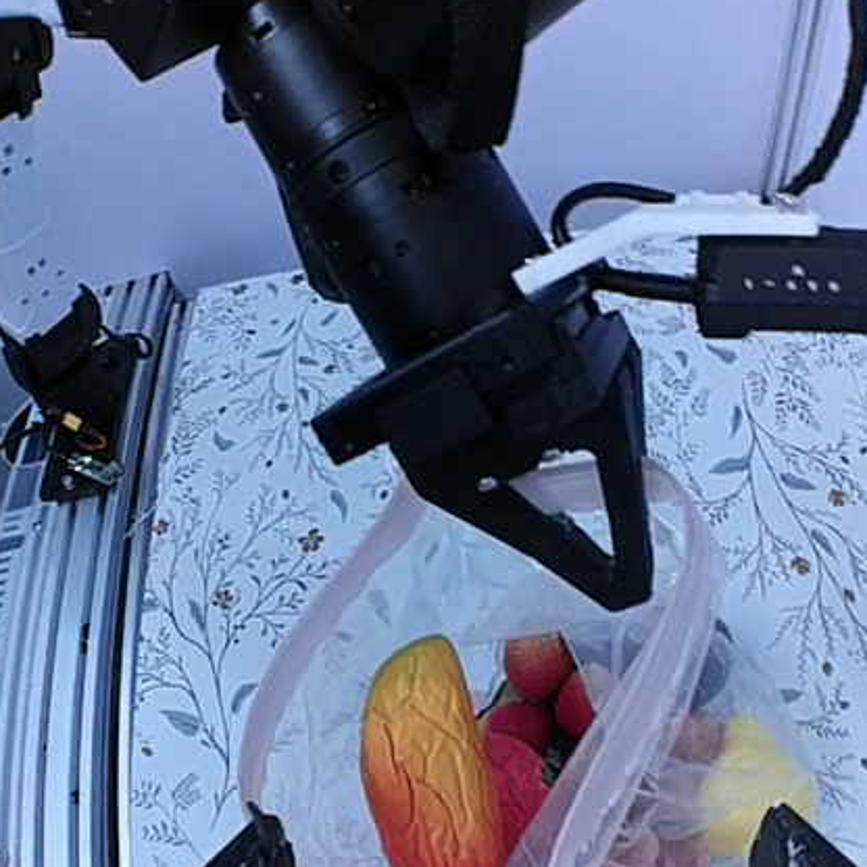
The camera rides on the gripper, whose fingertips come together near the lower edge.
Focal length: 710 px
> What is the forward (approach-axis) distance from the jaw tips to the red berry located at [538, 665]?
21.4 cm
> Is the red berry located at [538, 665] on the left or right of the gripper as seen in the photo?
right
